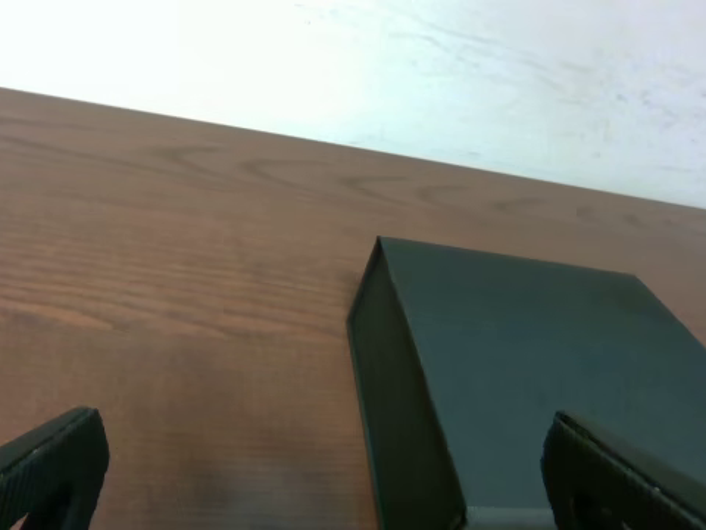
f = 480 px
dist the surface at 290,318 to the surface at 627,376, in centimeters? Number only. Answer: 21.0
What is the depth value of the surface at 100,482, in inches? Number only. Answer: 3.6
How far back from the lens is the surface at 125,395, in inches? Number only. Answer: 10.3
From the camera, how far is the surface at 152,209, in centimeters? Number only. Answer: 40.3
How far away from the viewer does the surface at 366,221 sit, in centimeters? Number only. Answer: 48.7
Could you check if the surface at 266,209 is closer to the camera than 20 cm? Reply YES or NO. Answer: NO
